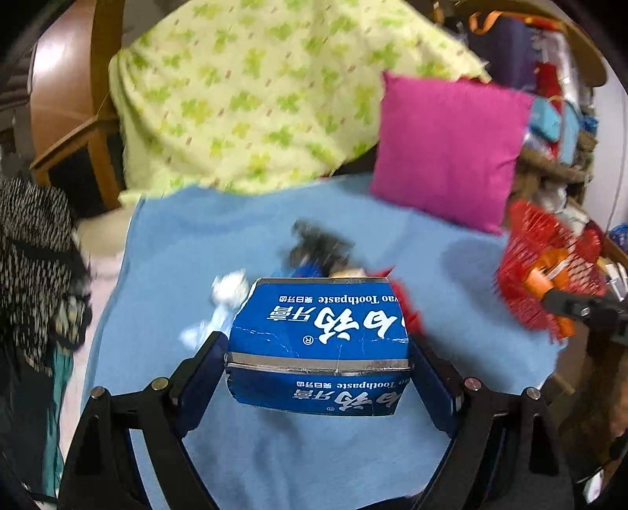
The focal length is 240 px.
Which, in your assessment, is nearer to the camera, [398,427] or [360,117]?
[398,427]

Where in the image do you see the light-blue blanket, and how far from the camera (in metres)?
(196, 251), 0.481 metres

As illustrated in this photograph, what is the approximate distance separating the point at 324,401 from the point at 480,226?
1.794 ft

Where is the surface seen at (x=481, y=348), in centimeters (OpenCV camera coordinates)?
(22.7, 10.8, 25.4)

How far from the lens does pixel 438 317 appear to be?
30.4cm

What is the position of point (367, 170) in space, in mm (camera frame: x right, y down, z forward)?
(211, -385, 862)

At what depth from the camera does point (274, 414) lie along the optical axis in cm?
22.7

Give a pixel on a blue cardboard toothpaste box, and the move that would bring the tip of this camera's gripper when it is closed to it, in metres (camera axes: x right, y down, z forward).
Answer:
(320, 345), offset (0.003, 0.001, -0.022)

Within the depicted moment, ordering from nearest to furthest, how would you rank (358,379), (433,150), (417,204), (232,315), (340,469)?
(358,379), (340,469), (232,315), (433,150), (417,204)

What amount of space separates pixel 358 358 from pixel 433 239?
433 millimetres

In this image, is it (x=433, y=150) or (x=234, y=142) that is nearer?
(x=433, y=150)

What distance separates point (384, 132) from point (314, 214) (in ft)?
0.909

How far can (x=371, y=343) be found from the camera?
0.107 metres

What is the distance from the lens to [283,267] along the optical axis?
41.9 centimetres

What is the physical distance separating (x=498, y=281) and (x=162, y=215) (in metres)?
0.769

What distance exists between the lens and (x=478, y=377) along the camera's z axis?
0.731 feet

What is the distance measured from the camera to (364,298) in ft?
0.407

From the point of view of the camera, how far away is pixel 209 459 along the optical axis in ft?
0.596

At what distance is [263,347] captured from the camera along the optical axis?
109 millimetres
